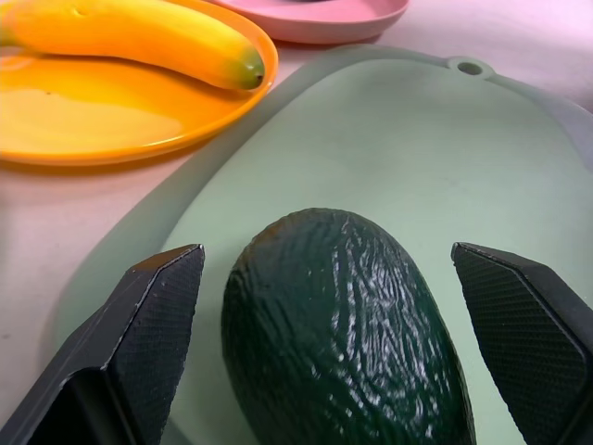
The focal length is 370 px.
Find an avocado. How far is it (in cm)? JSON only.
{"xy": [343, 324], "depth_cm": 7.9}
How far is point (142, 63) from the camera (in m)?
0.21
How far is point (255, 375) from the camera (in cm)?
8.1
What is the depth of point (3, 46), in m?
0.20
